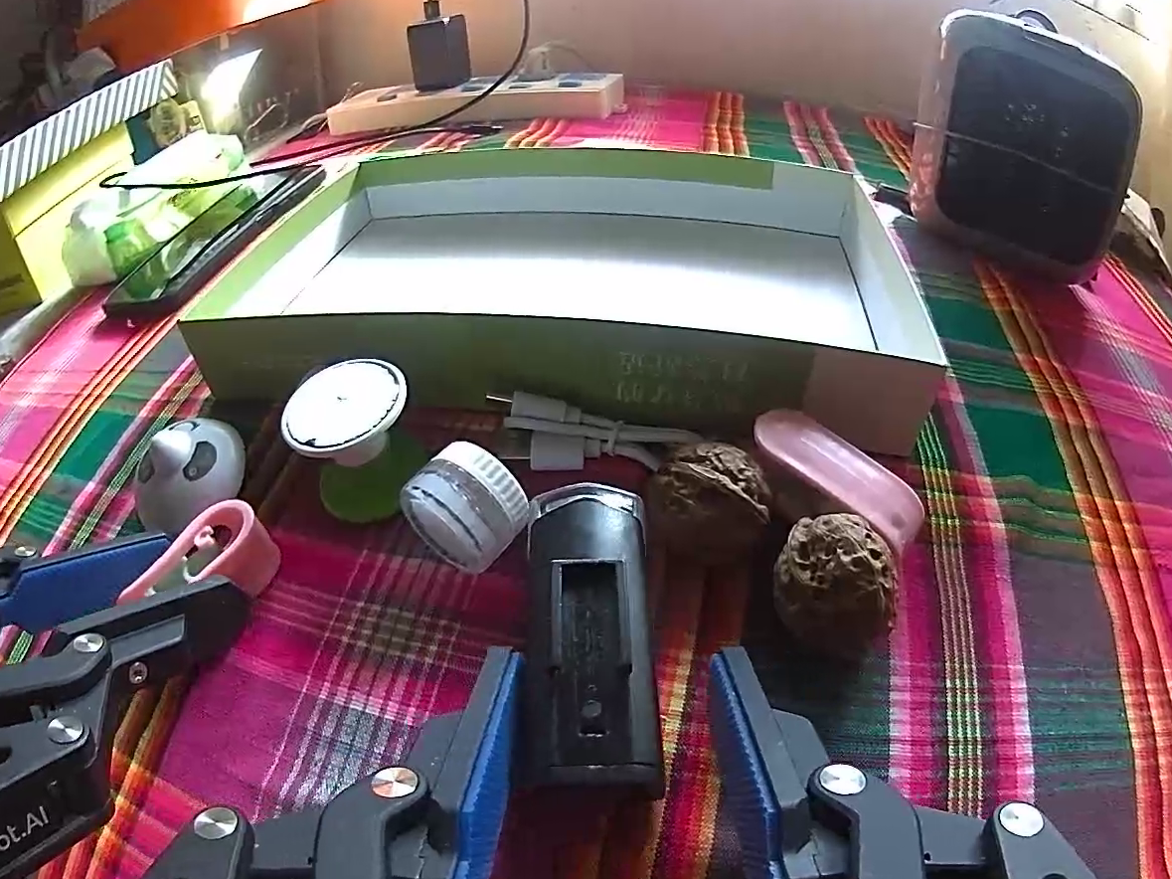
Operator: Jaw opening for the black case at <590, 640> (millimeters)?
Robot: I'd put it at 23 millimeters.
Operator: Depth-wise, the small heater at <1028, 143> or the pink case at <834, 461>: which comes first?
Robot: The pink case is closer.
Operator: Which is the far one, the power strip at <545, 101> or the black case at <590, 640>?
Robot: The power strip is farther.
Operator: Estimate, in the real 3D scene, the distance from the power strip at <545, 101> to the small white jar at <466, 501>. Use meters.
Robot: 0.397 meters or so.
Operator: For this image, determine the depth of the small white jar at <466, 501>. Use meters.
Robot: The depth is 0.133 meters.
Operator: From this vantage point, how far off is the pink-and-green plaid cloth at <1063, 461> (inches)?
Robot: Roughly 6.6 inches.
